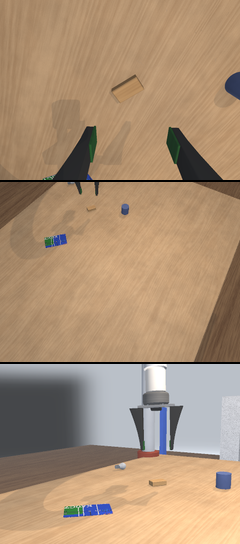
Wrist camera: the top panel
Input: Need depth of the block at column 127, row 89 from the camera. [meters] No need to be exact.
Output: 0.19
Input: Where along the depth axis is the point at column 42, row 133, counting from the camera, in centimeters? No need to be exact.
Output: 23
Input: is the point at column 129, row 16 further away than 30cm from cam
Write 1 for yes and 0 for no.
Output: 0
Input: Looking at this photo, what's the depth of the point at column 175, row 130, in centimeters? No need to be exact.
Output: 12
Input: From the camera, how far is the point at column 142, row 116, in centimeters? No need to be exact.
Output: 22
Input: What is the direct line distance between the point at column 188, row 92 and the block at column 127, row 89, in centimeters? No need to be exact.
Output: 9
